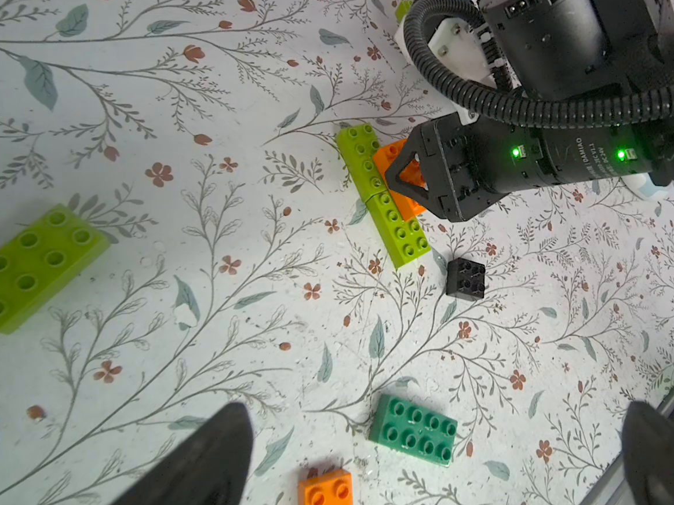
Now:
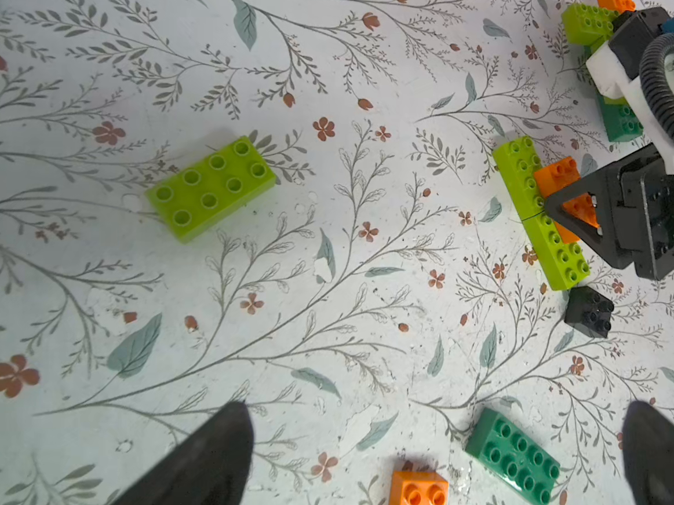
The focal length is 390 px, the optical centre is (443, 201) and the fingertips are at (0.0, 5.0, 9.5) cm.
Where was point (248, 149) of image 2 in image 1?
[65, 217]
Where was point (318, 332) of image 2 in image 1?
[191, 377]
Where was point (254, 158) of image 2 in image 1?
[75, 225]
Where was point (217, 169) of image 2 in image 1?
[29, 247]
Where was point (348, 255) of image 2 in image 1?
[211, 293]
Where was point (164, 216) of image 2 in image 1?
out of view
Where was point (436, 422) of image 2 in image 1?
[335, 423]
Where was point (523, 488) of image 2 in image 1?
[425, 454]
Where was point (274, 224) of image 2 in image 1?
[119, 285]
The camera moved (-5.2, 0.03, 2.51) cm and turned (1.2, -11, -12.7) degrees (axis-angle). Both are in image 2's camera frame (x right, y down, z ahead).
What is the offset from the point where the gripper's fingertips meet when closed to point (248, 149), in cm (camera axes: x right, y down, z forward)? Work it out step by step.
In image 1: (65, 217)
Lens distortion: small
Without the rotation = (65, 217) rotated by (-1.2, 11, 12.7) degrees = (192, 158)
Disparity in x = 192 - 248 = -56 px
Pixels from centre = 192 - 443 = -251 px
Depth = (focal length * move right - pixels from centre * move ahead) / disparity = (390 * (-5.2) - (-251) * 2.51) / (-56) = (-2028 - (-630.01)) / (-56) = -1397.99 / (-56) = 25.0 cm
Right of the camera ~ -12.4 cm
Down from the camera ~ -3.1 cm
Offset = (right, down, depth) - fingertips = (-12.4, -3.1, 25.0) - (0.0, 5.0, 9.5) = (-12.4, -8.1, 15.5) cm
Between the fingers? no
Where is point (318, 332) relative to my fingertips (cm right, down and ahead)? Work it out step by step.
In image 1: (191, 377)
Lens distortion: small
Without the rotation = (191, 377) rotated by (-1.2, 11, 12.7) degrees = (256, 322)
Disparity in x = 256 - 318 = -62 px
Pixels from centre = 256 - 443 = -187 px
Depth = (focal length * move right - pixels from centre * move ahead) / disparity = (390 * (-5.2) - (-187) * 2.51) / (-62) = (-2028 - (-469.37)) / (-62) = -1558.63 / (-62) = 25.1 cm
Right of the camera ~ -8.0 cm
Down from the camera ~ 7.9 cm
Offset = (right, down, depth) - fingertips = (-8.0, 7.9, 25.1) - (0.0, 5.0, 9.5) = (-8.0, 2.9, 15.6) cm
Between the fingers? no
